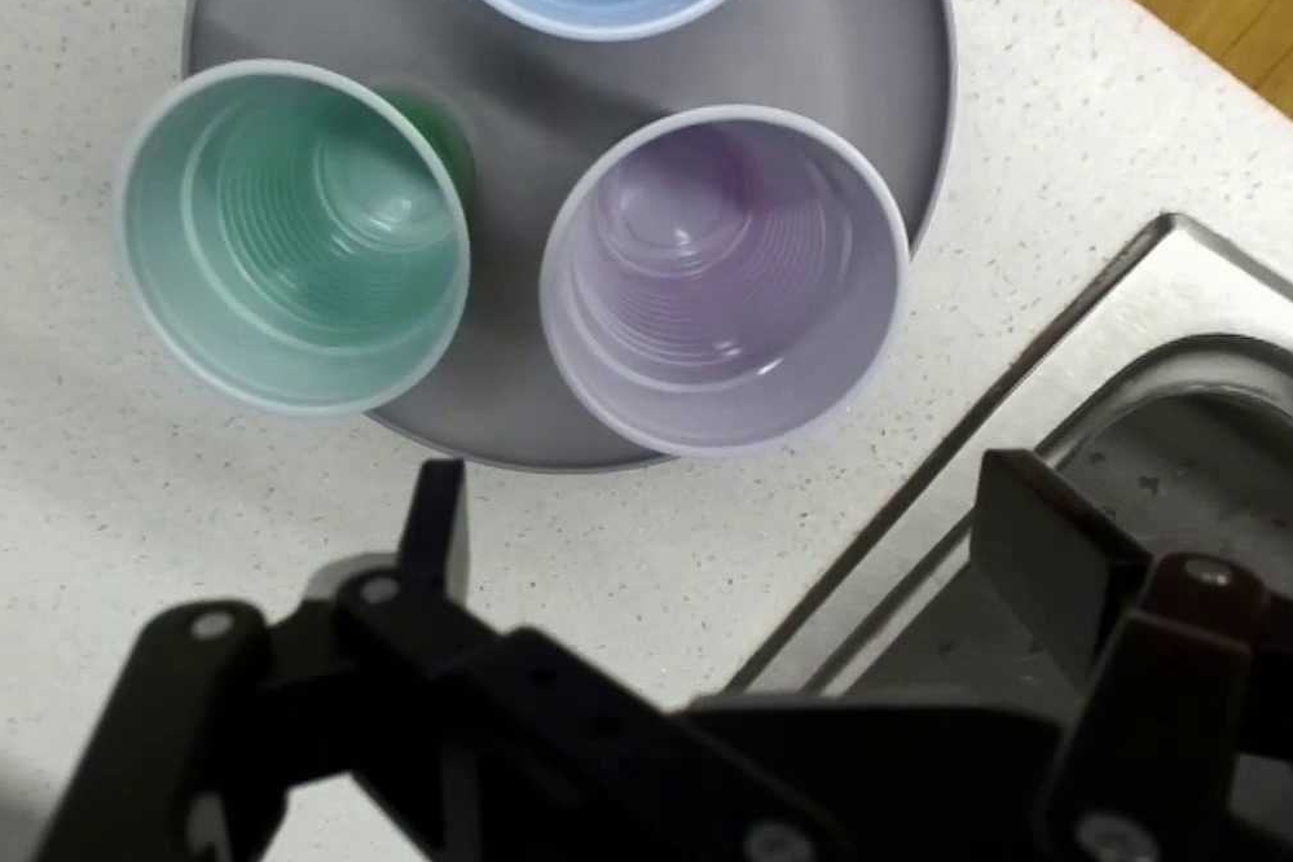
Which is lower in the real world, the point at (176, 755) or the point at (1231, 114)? The point at (1231, 114).
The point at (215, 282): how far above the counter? 88 millimetres.
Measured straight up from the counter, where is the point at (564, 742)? 290 millimetres.
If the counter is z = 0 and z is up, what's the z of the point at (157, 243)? 106 millimetres.
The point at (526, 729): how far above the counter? 287 millimetres.
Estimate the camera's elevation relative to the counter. 353 millimetres.
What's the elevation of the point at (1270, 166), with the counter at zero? 0 millimetres.
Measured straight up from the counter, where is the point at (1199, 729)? 288 millimetres.
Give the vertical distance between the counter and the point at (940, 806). 291 millimetres.
